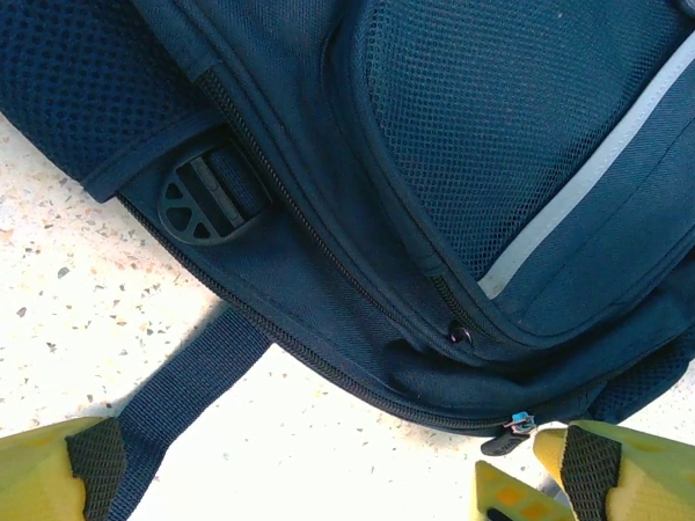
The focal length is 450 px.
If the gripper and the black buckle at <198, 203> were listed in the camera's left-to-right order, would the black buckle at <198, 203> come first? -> yes
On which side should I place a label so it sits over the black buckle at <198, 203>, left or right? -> left
